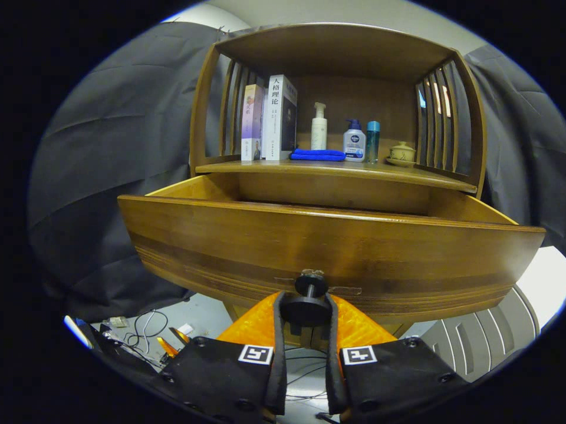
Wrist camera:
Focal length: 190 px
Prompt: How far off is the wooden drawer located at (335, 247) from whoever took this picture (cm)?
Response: Roughly 13 cm.

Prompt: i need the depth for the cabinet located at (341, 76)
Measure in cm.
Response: The cabinet located at (341, 76) sits about 49 cm away.

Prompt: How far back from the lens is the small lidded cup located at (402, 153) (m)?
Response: The small lidded cup located at (402, 153) sits about 0.46 m away.

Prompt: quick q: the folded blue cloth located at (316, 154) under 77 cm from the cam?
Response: yes

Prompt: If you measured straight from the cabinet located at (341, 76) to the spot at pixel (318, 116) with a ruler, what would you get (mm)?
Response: approx 243 mm

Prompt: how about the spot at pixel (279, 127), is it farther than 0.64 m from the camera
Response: no

